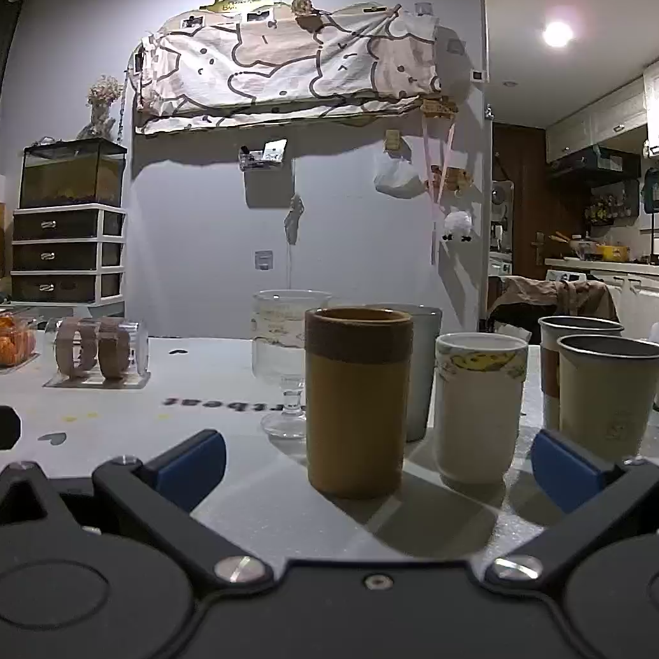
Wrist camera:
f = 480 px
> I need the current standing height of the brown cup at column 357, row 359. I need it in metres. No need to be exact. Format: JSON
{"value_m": 0.12}
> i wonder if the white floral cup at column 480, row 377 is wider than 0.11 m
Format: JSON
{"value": false}
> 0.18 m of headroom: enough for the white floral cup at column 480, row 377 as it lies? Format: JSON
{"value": true}
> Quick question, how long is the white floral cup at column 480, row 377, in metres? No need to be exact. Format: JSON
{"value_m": 0.11}
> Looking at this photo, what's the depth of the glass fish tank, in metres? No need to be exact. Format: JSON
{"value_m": 1.12}
